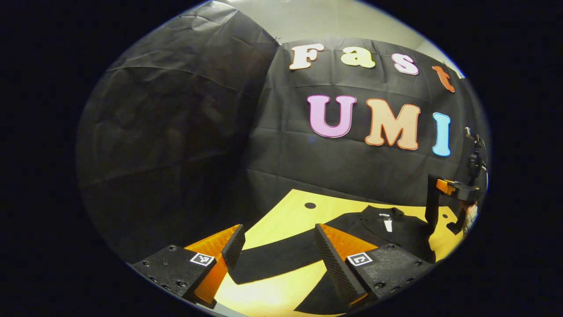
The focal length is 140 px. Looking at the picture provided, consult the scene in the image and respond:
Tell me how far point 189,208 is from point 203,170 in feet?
0.670

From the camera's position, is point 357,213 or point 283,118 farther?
point 283,118

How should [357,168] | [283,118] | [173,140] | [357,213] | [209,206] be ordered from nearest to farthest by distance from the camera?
[173,140] → [357,213] → [209,206] → [357,168] → [283,118]

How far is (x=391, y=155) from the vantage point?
59.7cm

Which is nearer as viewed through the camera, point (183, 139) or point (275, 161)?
point (183, 139)

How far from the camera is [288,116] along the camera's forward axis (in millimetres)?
928

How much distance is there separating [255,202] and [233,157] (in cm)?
50.3

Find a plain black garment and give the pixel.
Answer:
[395, 229]

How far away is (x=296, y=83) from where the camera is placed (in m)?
0.862

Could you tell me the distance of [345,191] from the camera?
766 mm

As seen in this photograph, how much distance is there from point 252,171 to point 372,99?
38.53 inches

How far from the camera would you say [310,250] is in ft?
1.009

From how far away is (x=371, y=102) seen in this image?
600 mm

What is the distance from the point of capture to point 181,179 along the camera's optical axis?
0.427 meters

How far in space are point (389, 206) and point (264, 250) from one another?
615 millimetres

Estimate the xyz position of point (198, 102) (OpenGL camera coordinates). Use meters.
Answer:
(-0.332, 0.260, -0.443)

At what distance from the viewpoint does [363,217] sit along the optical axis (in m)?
0.434

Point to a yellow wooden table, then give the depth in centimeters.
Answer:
[290, 211], 51.5 centimeters

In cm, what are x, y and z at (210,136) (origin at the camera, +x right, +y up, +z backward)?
(-32.0, 11.9, -56.2)
